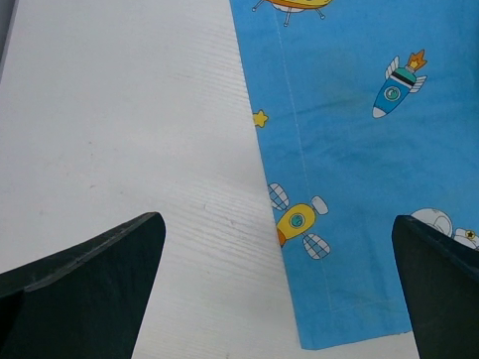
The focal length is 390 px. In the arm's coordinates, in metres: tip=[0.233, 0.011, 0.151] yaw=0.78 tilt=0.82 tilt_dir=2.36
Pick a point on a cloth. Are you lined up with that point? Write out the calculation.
Cloth: pixel (383, 119)
Spot straight below the gripper: (287, 189)
Error right in the picture ~ 0.069 m
Error up in the picture ~ 0.051 m
Picture right, in the arm's axes = (cos(yaw), sin(yaw)) = (cos(0.78), sin(0.78)) = (0.711, 0.703)
Picture up, in the arm's axes = (-sin(yaw), cos(yaw)) = (-0.703, 0.711)
Move = error right * picture right + error up * picture up = 0.069 * (0.711, 0.703) + 0.051 * (-0.703, 0.711) = (0.013, 0.085) m
Goal = tip + move = (0.233, 0.011) + (0.013, 0.085) = (0.246, 0.096) m
Length of the move = sqrt(0.013**2 + 0.085**2) = 0.086 m
Lined up (within 0.02 m)? 0.086 >= 0.02, so no
